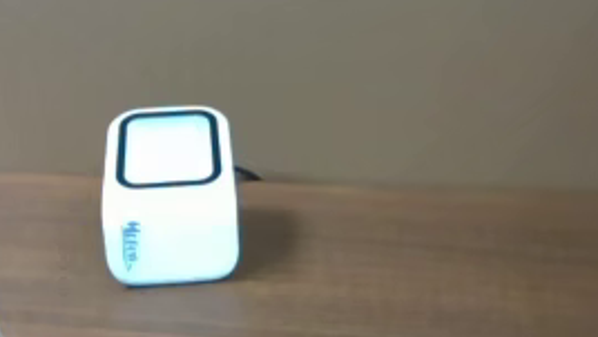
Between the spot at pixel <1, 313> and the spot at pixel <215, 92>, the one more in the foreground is the spot at pixel <1, 313>.
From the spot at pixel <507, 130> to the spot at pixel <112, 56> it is 33.9 cm.
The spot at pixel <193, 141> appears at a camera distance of 51.6 cm.
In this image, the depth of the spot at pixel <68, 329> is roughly 44.1 cm.
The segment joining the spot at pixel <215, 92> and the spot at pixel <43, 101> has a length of 15.8 cm.
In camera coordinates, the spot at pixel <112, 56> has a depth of 61.9 cm.
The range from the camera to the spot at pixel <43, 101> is 64.4 cm.
